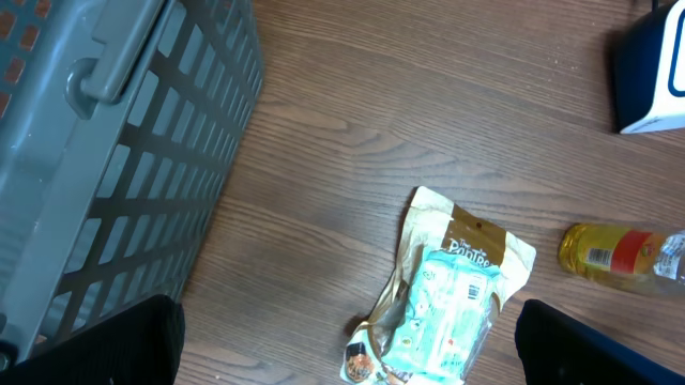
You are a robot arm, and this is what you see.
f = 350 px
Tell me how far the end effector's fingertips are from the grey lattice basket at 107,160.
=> 115 mm
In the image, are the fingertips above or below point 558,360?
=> above
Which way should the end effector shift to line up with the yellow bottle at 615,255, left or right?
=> right
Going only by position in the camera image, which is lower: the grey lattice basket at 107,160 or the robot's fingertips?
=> the robot's fingertips
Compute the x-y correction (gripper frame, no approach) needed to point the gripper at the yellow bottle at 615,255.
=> right: 256 mm, down: 122 mm
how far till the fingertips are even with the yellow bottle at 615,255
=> 194 mm
